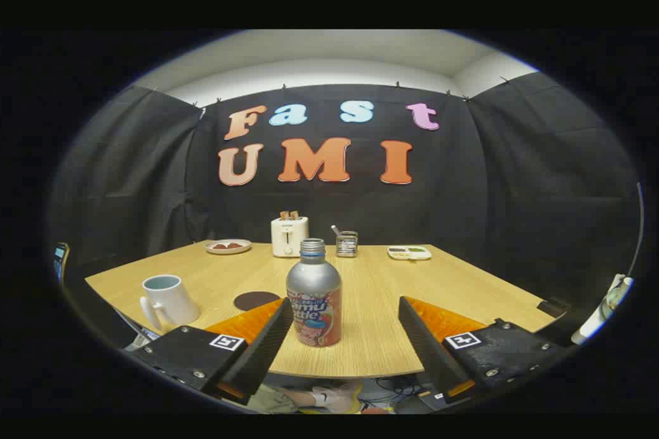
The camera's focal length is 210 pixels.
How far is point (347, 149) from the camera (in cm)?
89.3
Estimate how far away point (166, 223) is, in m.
0.728
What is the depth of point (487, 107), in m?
0.703
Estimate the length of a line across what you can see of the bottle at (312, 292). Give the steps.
Physical span: about 5.7 cm
Edge pixels: (287, 292), (340, 292)
Span in the image = 340 - 287 = 53 px
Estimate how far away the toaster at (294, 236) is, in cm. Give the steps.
Physical span: about 13.0 cm
Edge pixels: (271, 236), (308, 236)
Span in the image = 308 - 271 = 37 px
Distance from the camera = focal length * physical span / span in the image = 210 * 13.0 / 37 = 73.8 cm
